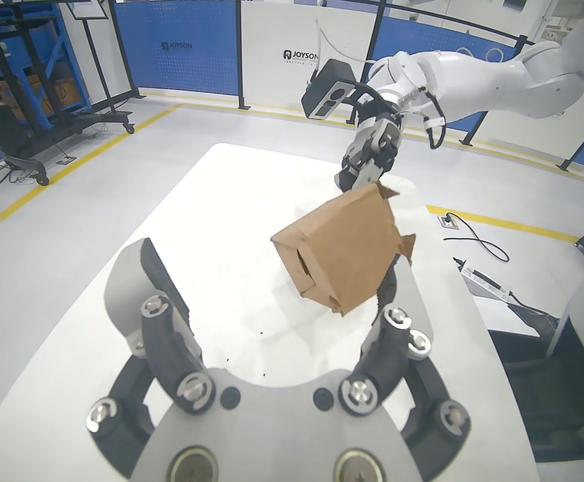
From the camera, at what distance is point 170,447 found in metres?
0.04

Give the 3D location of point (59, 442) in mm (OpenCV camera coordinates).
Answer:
(-216, 187, 158)

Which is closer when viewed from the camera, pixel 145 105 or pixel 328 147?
pixel 328 147

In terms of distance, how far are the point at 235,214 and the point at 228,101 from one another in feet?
9.93

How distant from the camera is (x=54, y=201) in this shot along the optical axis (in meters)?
1.24

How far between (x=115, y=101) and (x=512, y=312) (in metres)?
3.97

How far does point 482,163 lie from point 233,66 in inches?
119.17

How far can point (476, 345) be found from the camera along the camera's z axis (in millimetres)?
312

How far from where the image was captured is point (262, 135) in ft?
7.48

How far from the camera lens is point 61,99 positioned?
1.85 meters

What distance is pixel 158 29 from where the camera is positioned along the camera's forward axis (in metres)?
2.28

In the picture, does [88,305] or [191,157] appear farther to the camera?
[191,157]

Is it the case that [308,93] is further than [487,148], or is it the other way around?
[487,148]

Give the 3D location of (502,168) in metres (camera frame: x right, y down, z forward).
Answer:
(2.294, -0.788, 2.366)

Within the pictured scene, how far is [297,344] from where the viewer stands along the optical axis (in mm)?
270

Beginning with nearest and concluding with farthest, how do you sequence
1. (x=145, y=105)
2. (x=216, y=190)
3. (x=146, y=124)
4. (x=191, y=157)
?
(x=216, y=190)
(x=191, y=157)
(x=146, y=124)
(x=145, y=105)

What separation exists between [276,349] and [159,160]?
77.42 inches

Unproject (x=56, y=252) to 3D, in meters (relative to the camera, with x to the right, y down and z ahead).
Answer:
(-1.203, 0.059, 0.983)

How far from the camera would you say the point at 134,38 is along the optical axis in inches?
92.41

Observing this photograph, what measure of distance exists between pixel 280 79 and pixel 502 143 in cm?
296.1

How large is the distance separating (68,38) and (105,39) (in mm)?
595

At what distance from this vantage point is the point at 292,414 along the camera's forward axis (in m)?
0.05

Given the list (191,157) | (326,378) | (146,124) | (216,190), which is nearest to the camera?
(326,378)
